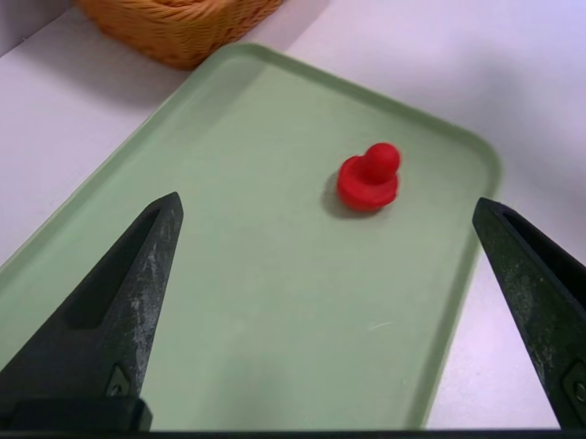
Operator: Compare the depth of the spot at (509,99) and the spot at (212,328); which is closer to the camera?
[a] the spot at (509,99)
[b] the spot at (212,328)
Robot: b
Operator: How far off is the spot at (113,274) from whoever took this picture?
[a] 15.0 cm
[b] 5.1 cm
[c] 8.8 cm
Robot: c
Operator: am i right that the spot at (409,389) is further from camera than the spot at (148,127)
[a] Yes
[b] No
Robot: b
Operator: What's the distance to the spot at (517,76) from the camera position?
[a] 63.0 cm
[b] 38.6 cm
Robot: b
